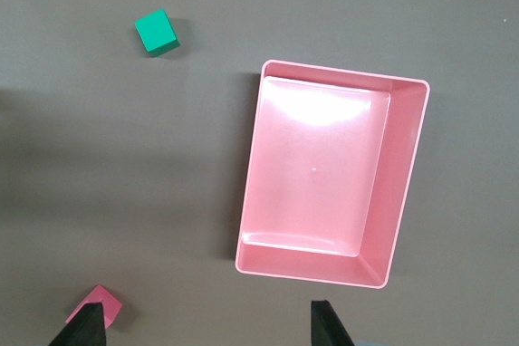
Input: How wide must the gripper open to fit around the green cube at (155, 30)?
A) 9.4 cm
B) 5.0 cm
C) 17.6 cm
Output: B
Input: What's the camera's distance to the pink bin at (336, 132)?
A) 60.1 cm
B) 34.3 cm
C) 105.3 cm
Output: A
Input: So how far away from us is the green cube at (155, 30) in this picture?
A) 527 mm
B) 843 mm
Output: A
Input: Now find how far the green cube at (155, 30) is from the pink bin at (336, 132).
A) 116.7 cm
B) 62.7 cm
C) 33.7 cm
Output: C
